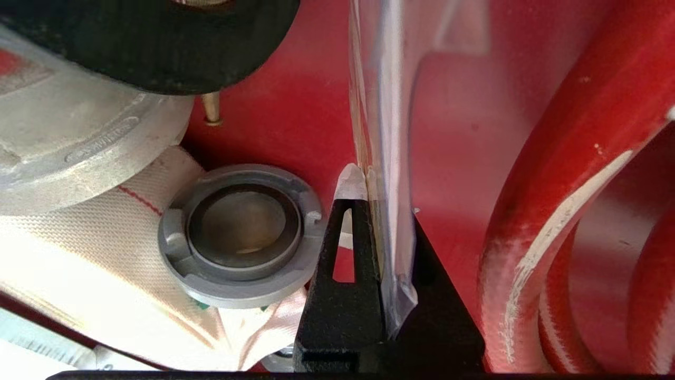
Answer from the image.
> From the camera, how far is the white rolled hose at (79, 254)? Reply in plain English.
The z-distance from the camera to the white rolled hose at (79, 254) is 0.182 metres.
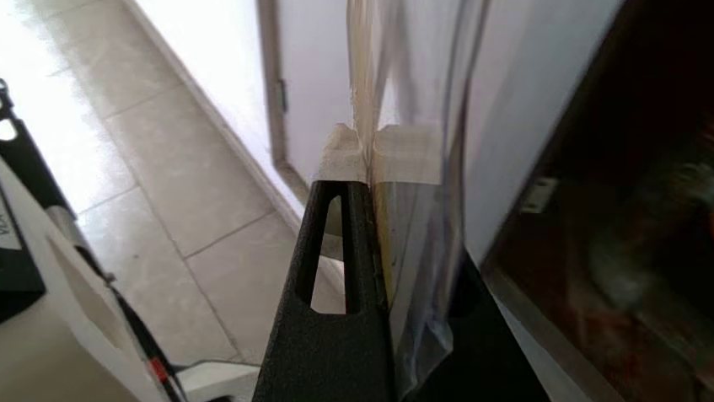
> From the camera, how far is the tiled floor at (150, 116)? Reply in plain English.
The z-distance from the camera to the tiled floor at (150, 116) is 1.775 metres.
